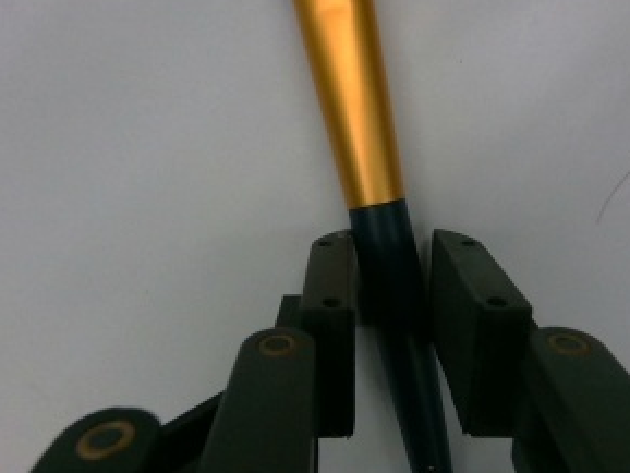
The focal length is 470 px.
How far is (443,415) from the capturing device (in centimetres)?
9.6

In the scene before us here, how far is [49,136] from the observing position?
0.365ft

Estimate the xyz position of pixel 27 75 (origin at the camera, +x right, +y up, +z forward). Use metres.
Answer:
(-0.063, 0.036, 0.110)

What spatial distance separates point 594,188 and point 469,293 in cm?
5.5

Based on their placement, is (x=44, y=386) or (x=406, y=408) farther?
(x=44, y=386)

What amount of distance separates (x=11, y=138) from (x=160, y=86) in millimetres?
36

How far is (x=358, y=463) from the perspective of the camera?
0.117m

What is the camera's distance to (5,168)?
113 millimetres

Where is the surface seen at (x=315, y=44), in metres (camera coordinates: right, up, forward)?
(0.000, 0.034, 0.083)

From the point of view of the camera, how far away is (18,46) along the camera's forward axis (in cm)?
10.9

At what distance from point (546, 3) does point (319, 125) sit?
0.184 feet

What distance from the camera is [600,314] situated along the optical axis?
0.353 feet

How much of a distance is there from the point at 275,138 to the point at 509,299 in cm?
6.3

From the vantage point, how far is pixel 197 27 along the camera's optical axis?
0.346 ft

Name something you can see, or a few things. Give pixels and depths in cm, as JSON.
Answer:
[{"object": "black handle", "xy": [391, 273], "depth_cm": 8.8}, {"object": "make-up brush", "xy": [352, 96], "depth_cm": 8.3}]

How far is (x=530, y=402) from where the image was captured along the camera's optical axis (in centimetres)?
6.3

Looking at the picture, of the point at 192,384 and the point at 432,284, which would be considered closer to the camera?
the point at 432,284
